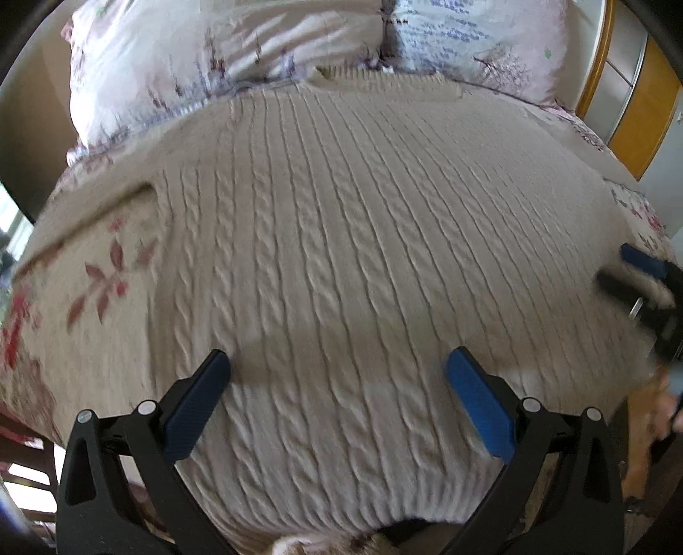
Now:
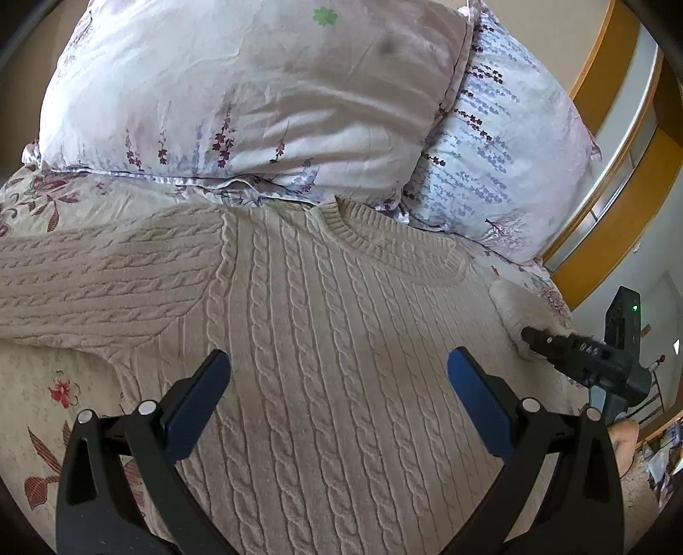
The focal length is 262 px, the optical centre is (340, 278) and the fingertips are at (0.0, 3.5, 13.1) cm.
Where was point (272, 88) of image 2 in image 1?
[233, 17]
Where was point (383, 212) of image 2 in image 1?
[365, 69]
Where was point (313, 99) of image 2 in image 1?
[266, 12]
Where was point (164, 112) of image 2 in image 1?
[168, 62]
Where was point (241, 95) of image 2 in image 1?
[215, 31]
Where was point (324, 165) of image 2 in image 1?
[296, 48]
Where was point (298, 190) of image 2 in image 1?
[287, 75]
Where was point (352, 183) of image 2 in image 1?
[324, 52]
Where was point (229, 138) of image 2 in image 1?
[219, 59]
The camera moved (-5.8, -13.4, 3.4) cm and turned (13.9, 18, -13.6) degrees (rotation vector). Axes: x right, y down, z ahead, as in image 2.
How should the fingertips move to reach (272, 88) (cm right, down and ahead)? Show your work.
Match in image 1: (233, 17)
Lens distortion: noticeable, but triangulation still works here
Without the rotation = (233, 17) rotated by (-13.9, -18, 13.6) degrees = (214, 72)
Disparity in x = 214 - 272 = -58 px
Pixels from centre = 214 - 340 = -126 px
Depth = (focal length * move right - pixels from centre * move ahead) / disparity = (262 * (-5.8) - (-126) * 3.4) / (-58) = (-1519.6 - (-428.4)) / (-58) = -1091.2 / (-58) = 18.8 cm
Right of the camera ~ -6.2 cm
Down from the camera ~ -17.5 cm
Offset = (right, down, depth) - fingertips = (-6.2, -17.5, 18.8) - (0.0, 3.5, 13.1) = (-6.2, -21.0, 5.7) cm
If I closed now, would that point be between the fingertips? no
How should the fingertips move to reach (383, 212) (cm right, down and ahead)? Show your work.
Match in image 1: (365, 69)
Lens distortion: too large to triangulate
Depth by eye ~ 32.5 cm
Right of the camera ~ 5.5 cm
Down from the camera ~ -8.4 cm
Offset = (right, down, depth) - fingertips = (5.5, -8.4, 32.5) - (0.0, 3.5, 13.1) = (5.5, -11.9, 19.4) cm
If I closed now, would that point be between the fingertips? no
